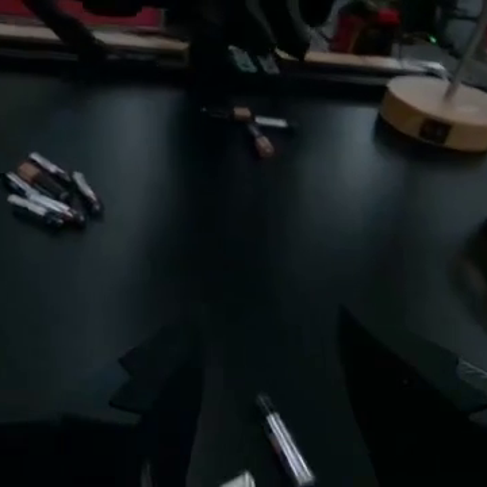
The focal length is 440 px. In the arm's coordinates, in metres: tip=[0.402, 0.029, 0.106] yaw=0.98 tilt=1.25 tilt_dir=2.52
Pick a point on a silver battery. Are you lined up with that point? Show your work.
Silver battery: pixel (284, 440)
Spot straight below the gripper: below the image
Offset right in the image ≈ 0.025 m
Offset up in the image ≈ 0.025 m
Image right, in the arm's axes = (cos(yaw), sin(yaw)) = (cos(0.98), sin(0.98)) = (0.557, 0.830)
Image up, in the arm's axes = (-sin(yaw), cos(yaw)) = (-0.830, 0.557)
Move = offset right · image right + offset up · image up = 0.025 · (0.557, 0.830) + 0.025 · (-0.830, 0.557) = (-0.007, 0.035) m
New position = tip + move = (0.402, 0.029) + (-0.007, 0.035) = (0.395, 0.064) m
Distance to move = √((-0.007)² + 0.035²) = 0.036 m
Lined up (within 0.02 m)? 0.036 ≥ 0.02, so no
